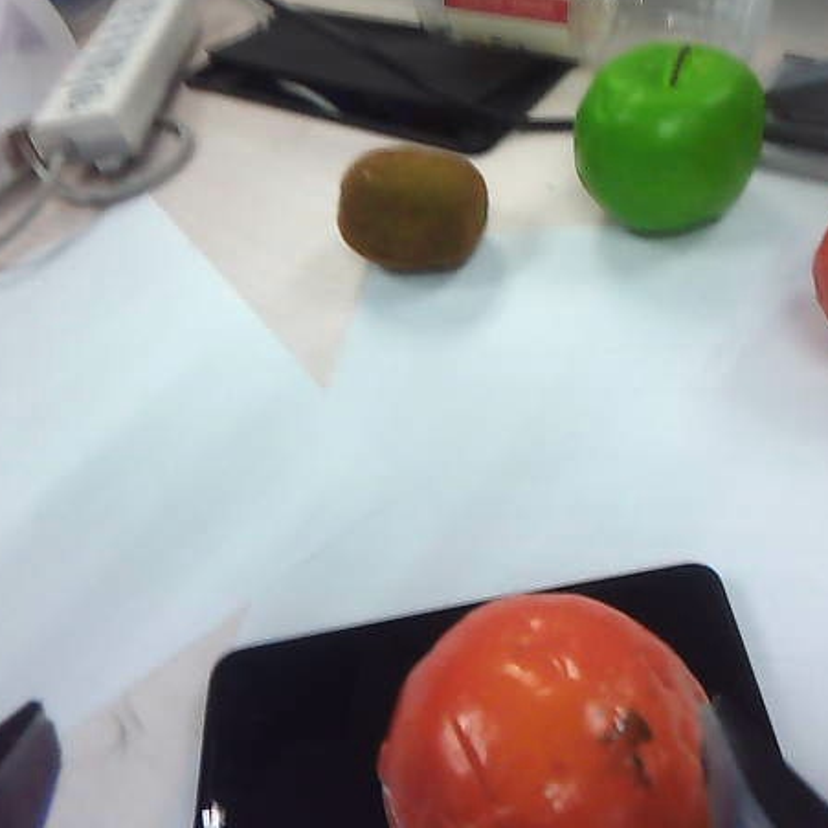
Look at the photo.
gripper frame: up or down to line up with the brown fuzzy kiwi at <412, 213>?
down
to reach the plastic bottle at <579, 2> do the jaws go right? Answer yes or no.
yes
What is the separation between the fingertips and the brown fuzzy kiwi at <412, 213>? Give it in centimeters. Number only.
30
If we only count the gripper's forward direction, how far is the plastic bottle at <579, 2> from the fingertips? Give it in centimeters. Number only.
43
